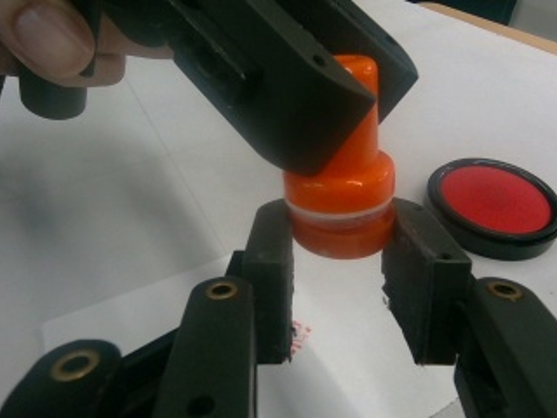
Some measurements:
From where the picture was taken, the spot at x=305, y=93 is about 6.5 cm away.
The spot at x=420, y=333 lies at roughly 7.4 cm from the camera.
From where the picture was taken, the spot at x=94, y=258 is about 18.9 cm away.
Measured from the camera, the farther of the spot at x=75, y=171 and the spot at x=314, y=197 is the spot at x=75, y=171.
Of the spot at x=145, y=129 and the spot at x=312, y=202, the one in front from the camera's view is the spot at x=312, y=202.
